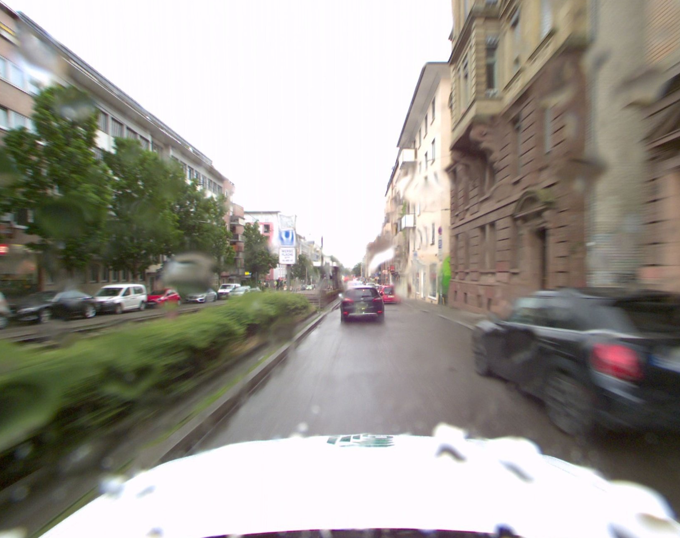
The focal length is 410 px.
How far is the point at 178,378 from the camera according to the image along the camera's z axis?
17.7 ft

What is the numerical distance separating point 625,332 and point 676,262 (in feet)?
15.9

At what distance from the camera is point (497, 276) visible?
627 inches

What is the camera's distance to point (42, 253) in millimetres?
22868

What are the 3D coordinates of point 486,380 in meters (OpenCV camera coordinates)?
(2.28, 1.70, 6.15)

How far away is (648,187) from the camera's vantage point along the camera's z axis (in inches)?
301

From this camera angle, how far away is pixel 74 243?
77.5 ft

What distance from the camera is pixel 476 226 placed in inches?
743

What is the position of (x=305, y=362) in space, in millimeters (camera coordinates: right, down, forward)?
(-666, 1860, 8122)

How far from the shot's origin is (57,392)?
310 centimetres

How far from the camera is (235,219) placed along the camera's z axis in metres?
68.0

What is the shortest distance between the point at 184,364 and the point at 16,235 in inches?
1048

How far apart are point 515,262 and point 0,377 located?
1435 cm

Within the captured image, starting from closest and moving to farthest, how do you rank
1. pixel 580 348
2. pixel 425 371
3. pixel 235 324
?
pixel 580 348 < pixel 425 371 < pixel 235 324

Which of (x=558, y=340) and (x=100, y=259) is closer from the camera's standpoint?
(x=558, y=340)

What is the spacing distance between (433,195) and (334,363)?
2487 centimetres

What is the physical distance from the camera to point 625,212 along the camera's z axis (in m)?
10.6

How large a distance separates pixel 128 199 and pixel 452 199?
2362cm

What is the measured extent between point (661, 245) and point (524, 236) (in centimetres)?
719

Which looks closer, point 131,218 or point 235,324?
point 235,324

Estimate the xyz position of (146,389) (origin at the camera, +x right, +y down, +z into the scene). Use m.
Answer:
(-2.17, 1.35, 4.62)

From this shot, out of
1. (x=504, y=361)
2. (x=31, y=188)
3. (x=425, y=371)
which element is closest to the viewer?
(x=504, y=361)
